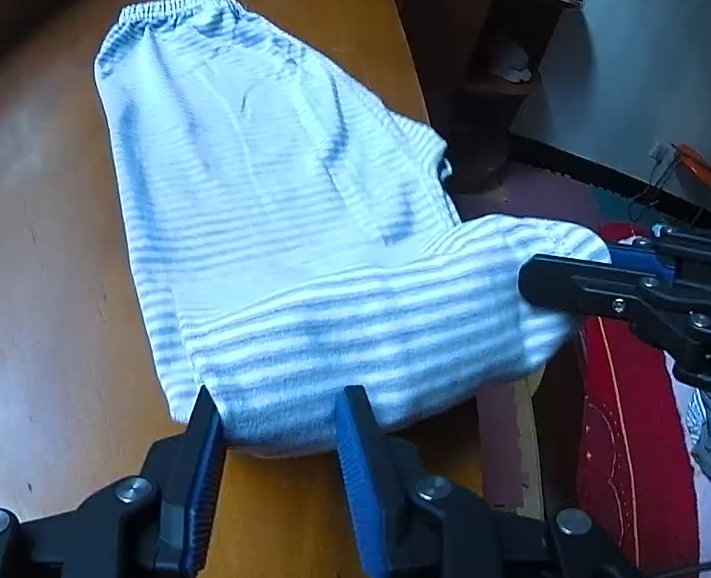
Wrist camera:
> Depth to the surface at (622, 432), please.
About 770 millimeters from the camera.
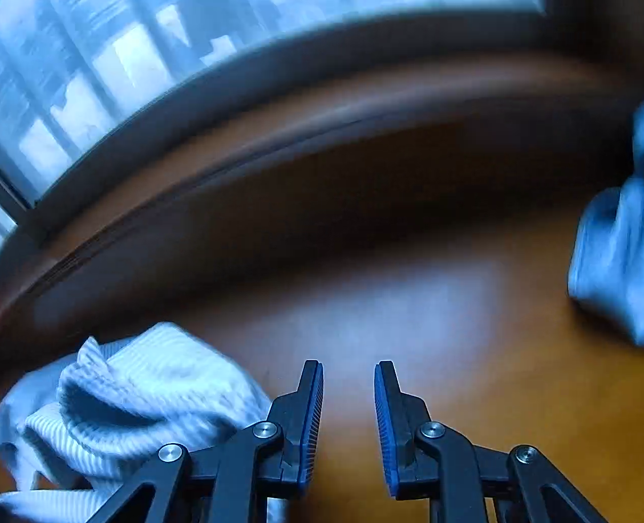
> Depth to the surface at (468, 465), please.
About 51 millimeters from the camera.
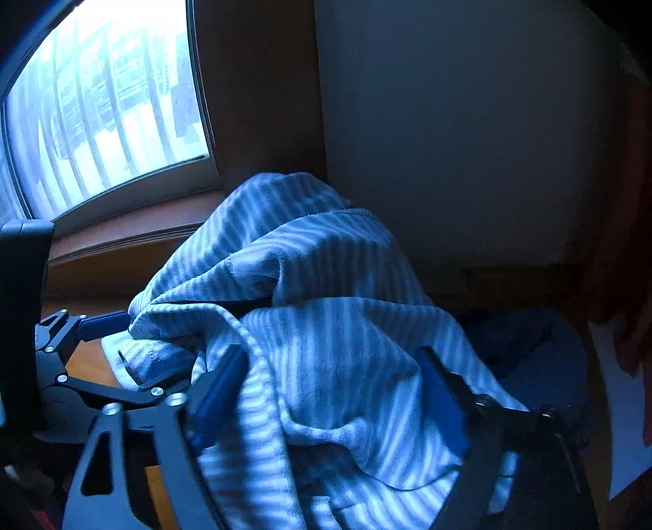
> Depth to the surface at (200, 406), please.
About 65 millimeters from the camera.
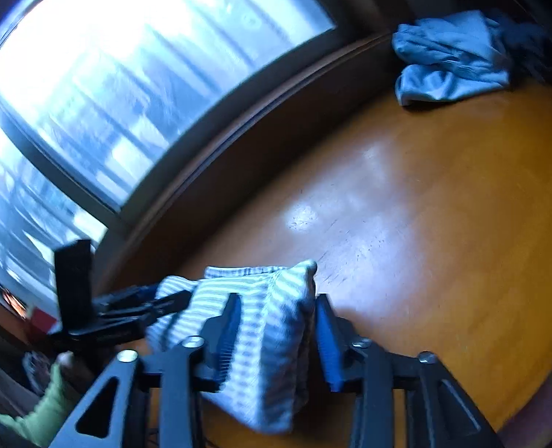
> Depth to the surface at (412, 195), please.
About 202 millimeters from the camera.
